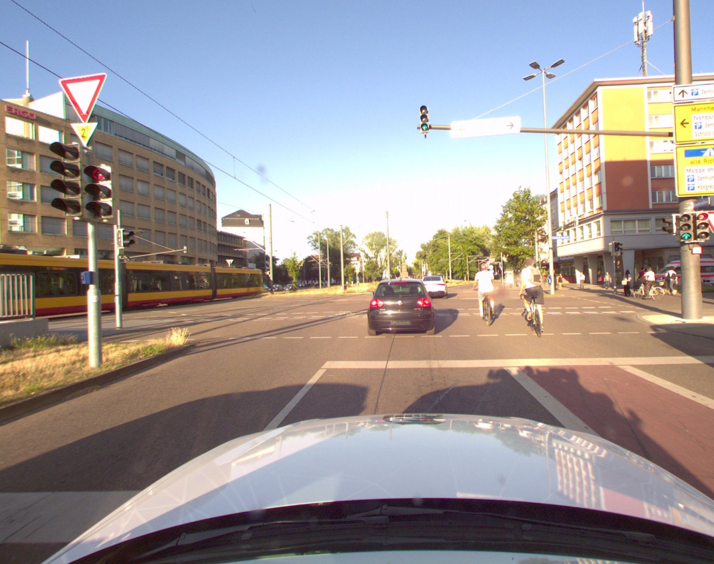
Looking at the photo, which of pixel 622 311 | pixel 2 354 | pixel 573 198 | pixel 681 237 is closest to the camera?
pixel 2 354

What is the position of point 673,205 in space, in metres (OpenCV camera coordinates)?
(34.83, -8.31, 35.97)

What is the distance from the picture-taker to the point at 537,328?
8583 mm

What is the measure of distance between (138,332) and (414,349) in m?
9.04

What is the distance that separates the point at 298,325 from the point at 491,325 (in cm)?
604

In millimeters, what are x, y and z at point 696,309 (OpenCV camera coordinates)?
(12704, 1020, 12192)

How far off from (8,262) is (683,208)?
5391 centimetres

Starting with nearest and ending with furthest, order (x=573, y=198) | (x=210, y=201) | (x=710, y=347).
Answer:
1. (x=710, y=347)
2. (x=573, y=198)
3. (x=210, y=201)

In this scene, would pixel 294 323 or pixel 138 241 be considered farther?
pixel 138 241

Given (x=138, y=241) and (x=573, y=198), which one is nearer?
(x=573, y=198)

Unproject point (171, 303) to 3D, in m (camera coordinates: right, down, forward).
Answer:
(-14.06, 1.59, 31.11)

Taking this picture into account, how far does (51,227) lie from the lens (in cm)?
4890

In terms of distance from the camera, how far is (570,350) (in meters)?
6.80

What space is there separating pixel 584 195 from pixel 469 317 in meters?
40.1

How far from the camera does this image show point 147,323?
14.5m

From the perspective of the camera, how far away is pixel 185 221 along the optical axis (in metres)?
68.2

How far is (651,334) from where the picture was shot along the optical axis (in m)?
7.93

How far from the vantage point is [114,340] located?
10876 mm

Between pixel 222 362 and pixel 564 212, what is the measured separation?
2109 inches

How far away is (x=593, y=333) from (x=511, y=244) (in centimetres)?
4774

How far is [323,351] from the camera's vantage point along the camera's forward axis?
25.3 ft

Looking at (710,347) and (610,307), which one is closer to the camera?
(710,347)

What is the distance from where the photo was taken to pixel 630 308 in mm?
13278
